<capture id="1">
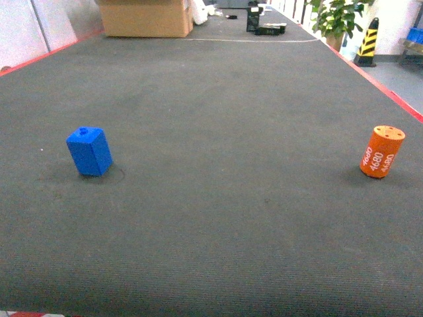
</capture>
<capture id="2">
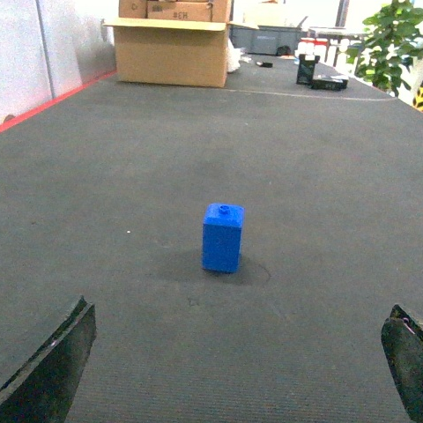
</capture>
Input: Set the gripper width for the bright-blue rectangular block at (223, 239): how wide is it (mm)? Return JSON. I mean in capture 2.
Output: {"value_mm": 44}
